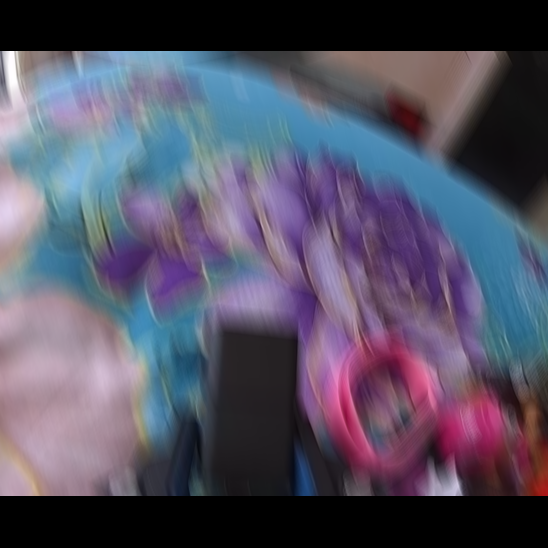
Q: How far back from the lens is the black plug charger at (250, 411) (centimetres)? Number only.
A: 9.8
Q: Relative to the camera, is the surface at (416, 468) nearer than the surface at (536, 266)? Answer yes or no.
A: yes
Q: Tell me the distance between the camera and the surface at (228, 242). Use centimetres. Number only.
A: 19.0
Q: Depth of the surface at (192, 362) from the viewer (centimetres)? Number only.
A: 14.3
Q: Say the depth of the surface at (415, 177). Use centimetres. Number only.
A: 30.0
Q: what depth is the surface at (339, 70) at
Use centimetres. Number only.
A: 133.5
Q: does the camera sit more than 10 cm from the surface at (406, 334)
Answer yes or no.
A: yes
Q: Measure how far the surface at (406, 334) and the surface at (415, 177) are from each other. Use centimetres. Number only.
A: 17.1
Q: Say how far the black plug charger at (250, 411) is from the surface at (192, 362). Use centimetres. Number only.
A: 5.3
